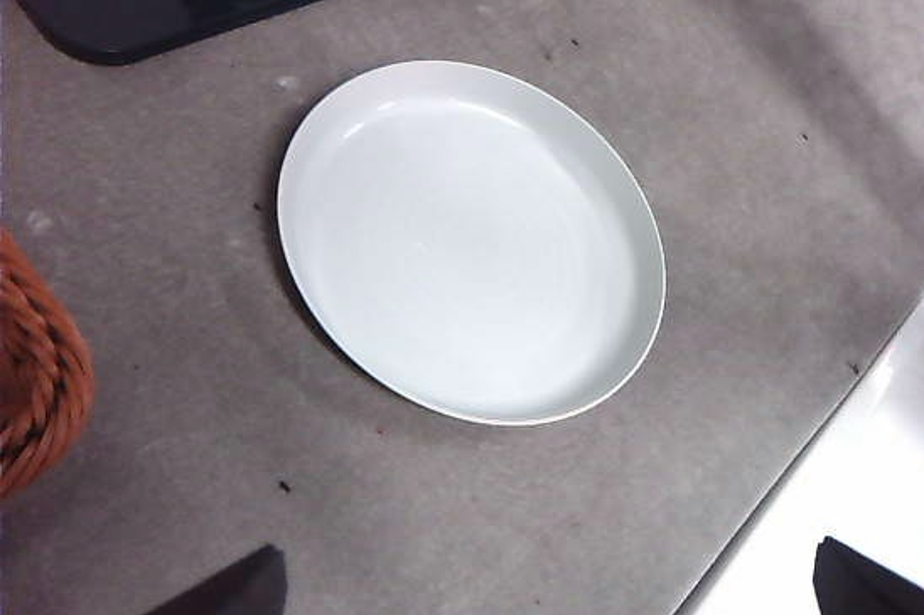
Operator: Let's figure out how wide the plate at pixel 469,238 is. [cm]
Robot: 18.6 centimetres
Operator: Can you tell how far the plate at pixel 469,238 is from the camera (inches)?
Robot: 14.3 inches
